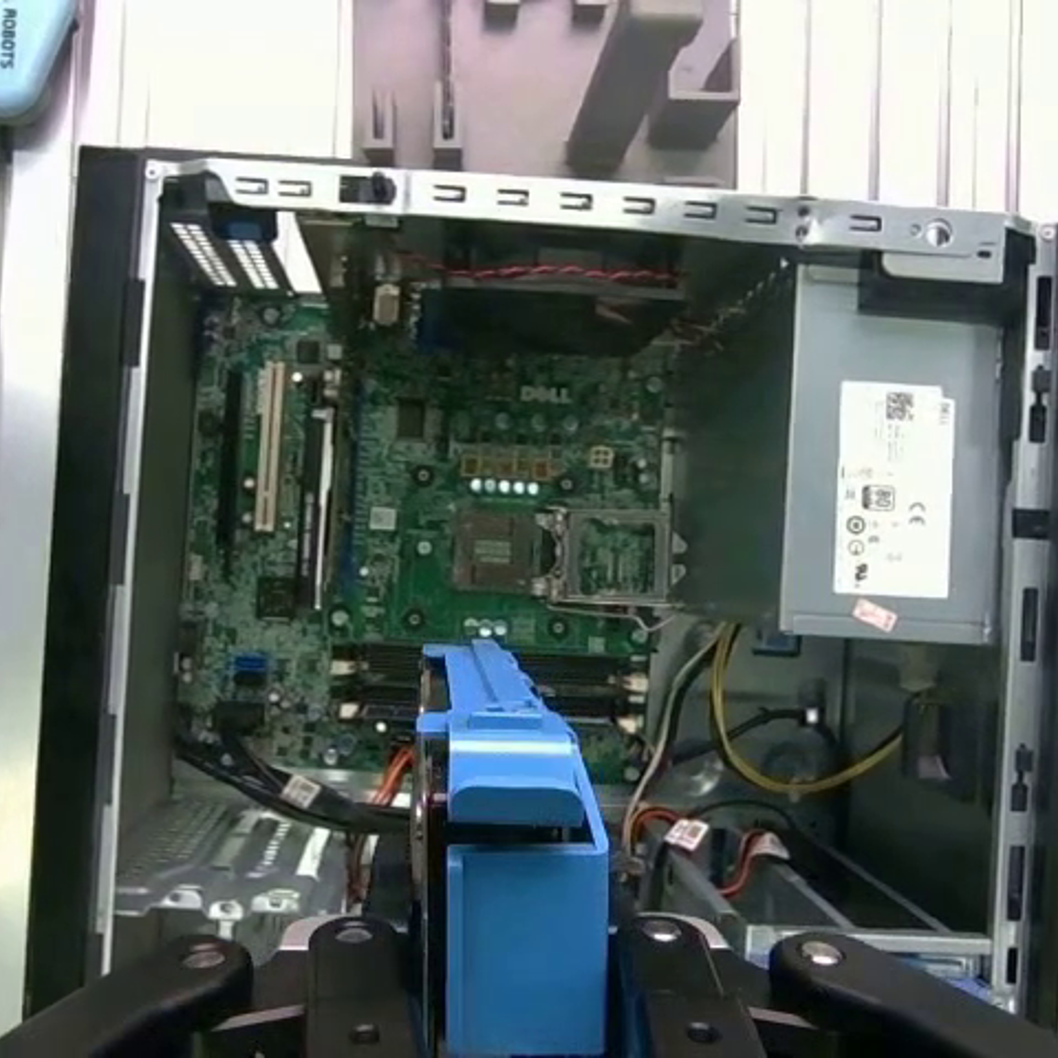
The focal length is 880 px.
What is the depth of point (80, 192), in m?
0.30
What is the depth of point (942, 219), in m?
0.31
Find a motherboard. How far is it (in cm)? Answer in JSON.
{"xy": [400, 490], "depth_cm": 45.6}
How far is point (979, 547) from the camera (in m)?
0.32
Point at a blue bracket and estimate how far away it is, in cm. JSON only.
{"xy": [525, 902], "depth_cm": 11.4}
